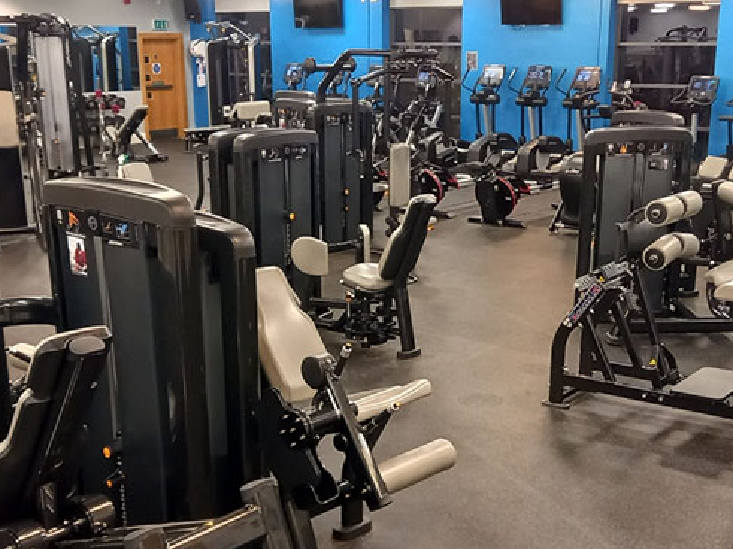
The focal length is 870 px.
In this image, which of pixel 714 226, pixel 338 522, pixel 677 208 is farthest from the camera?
pixel 714 226

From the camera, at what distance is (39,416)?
1785mm

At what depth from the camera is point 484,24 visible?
533 inches

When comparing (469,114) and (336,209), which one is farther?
(469,114)

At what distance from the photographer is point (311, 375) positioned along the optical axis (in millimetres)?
2326

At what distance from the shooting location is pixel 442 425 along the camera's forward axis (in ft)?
13.2

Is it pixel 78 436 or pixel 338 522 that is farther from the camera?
pixel 338 522

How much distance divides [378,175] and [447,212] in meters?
0.85

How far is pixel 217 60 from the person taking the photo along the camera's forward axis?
1417cm

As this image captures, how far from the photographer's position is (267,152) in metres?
4.99

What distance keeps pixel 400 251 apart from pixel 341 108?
7.10 ft

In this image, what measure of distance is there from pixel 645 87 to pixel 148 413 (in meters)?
11.6

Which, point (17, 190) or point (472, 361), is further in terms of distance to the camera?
point (17, 190)

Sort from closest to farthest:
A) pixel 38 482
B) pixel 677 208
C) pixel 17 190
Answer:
pixel 38 482 < pixel 677 208 < pixel 17 190

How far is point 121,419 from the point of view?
7.78 feet

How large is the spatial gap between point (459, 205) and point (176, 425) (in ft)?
26.2

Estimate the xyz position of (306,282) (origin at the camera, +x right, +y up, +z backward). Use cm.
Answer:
(-38, -5, -547)

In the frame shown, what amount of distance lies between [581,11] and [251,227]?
9.11 m

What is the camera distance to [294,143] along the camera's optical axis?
5.15 meters

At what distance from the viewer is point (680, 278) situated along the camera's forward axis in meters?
5.94

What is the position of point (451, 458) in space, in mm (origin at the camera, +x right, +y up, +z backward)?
(270, -585, -2741)

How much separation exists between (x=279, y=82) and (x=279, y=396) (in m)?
14.3

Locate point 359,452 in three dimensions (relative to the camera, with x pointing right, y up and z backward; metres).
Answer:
(-0.02, -0.48, -2.33)
